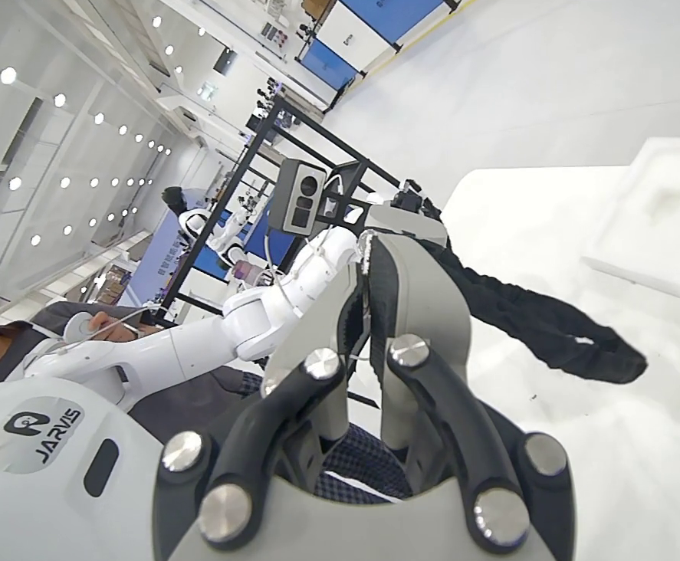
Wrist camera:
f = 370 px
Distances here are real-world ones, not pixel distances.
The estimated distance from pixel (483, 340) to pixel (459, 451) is 62 centimetres.
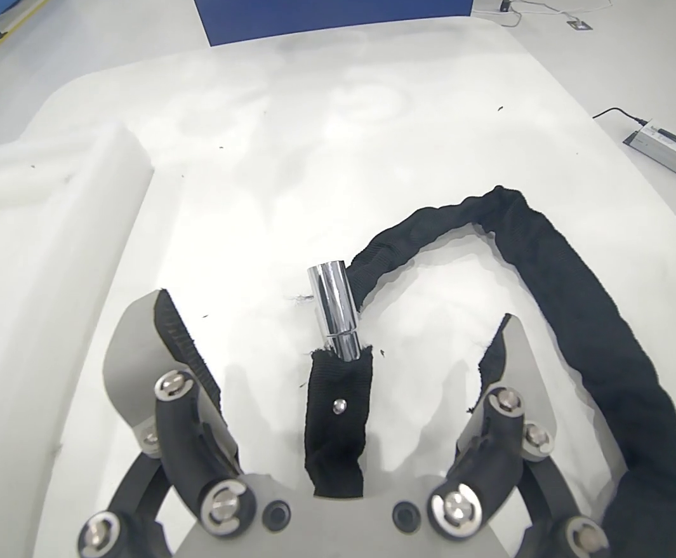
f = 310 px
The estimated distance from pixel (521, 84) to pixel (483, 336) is 29 centimetres.
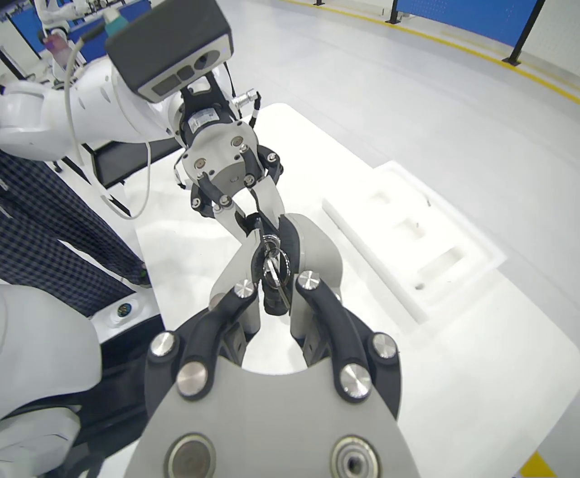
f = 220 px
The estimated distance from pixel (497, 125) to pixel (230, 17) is 406 centimetres.
